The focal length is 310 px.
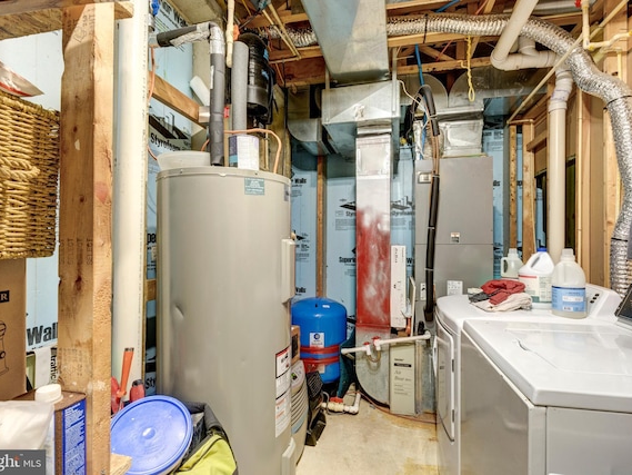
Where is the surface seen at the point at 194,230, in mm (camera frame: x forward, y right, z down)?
(1278, -490, -27)

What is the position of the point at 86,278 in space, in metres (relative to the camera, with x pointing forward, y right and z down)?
(0.62, -0.45, 0.08)

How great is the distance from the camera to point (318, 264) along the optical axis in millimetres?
3389

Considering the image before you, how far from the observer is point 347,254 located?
11.0ft

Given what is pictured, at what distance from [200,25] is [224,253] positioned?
3.70ft

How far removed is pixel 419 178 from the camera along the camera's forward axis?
2.51 metres

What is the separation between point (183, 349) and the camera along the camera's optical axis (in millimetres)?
1301

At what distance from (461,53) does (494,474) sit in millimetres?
2833

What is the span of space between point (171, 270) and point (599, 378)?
1.41 metres

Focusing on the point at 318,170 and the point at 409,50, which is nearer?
the point at 409,50

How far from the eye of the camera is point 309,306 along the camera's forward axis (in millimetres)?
2577

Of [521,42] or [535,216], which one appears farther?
[535,216]

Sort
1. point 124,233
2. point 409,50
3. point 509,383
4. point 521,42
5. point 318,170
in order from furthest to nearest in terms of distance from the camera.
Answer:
point 318,170 → point 409,50 → point 521,42 → point 124,233 → point 509,383

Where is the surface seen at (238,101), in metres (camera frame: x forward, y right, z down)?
(1.68, -0.41, -0.73)

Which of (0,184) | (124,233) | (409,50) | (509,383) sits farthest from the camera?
(409,50)

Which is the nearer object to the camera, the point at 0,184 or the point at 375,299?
the point at 0,184

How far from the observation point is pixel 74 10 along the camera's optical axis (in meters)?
0.64

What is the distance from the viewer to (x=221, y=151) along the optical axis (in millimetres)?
1545

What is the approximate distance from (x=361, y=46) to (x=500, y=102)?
4.86ft

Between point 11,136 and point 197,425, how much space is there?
1090 mm

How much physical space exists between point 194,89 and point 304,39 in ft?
2.80

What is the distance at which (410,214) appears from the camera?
3.17 meters

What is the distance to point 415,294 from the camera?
2548mm
